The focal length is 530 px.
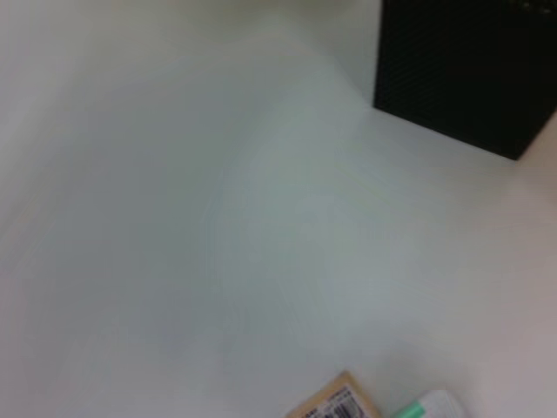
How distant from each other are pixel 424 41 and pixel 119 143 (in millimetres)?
158

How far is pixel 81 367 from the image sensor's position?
0.238m

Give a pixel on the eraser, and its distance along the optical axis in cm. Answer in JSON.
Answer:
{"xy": [334, 401], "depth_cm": 21.9}

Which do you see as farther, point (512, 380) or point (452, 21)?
point (512, 380)

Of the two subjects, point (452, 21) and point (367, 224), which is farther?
point (367, 224)

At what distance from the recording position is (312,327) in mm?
230

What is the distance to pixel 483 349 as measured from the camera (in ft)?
0.717

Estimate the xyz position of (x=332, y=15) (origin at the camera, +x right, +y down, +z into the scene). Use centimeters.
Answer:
(2.5, -10.2, 27.8)

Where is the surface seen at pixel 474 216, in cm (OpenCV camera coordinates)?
(8.5, 0.3, 23.6)

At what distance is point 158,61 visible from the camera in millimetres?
283

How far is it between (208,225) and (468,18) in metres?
0.142

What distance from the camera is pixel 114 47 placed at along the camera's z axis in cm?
29.0

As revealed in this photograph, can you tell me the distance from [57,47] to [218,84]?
97mm

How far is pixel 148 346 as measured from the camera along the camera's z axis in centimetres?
23.7

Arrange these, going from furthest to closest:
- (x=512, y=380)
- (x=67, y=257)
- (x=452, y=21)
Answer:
(x=67, y=257), (x=512, y=380), (x=452, y=21)

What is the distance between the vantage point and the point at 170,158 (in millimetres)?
265

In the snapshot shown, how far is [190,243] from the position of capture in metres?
0.249

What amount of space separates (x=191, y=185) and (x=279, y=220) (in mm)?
48
